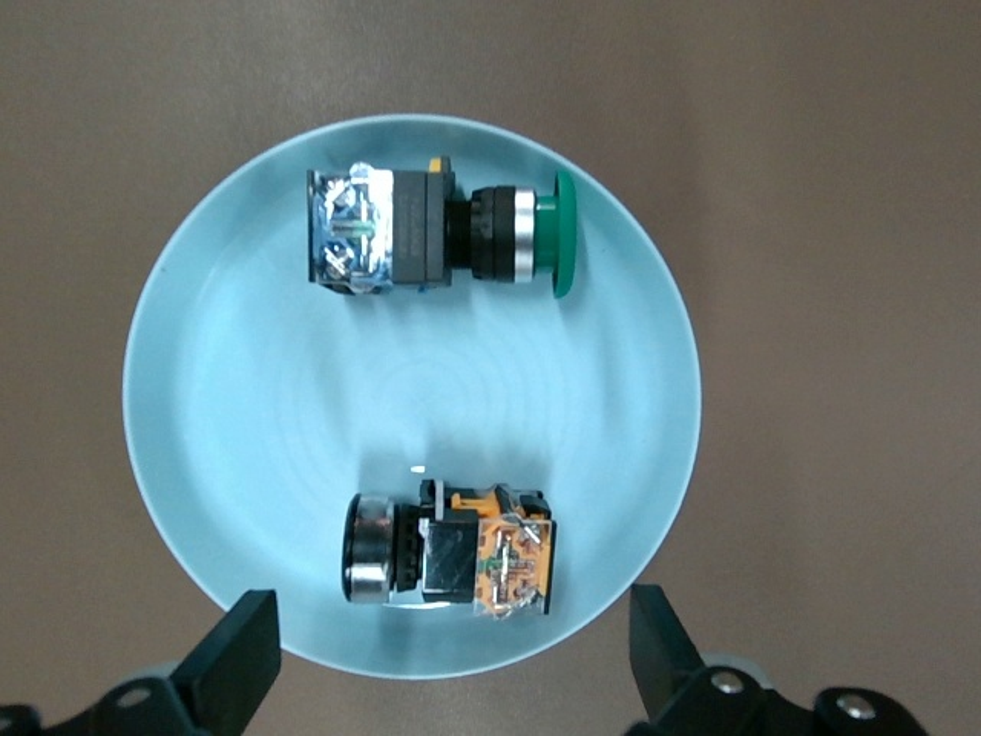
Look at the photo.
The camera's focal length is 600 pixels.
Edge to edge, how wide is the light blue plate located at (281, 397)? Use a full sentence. Edge to edge, the light blue plate located at (281, 397) spans 18.4 centimeters.
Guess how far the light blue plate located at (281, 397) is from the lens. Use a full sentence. From the lens, the light blue plate located at (281, 397) is about 20.5 centimeters away.
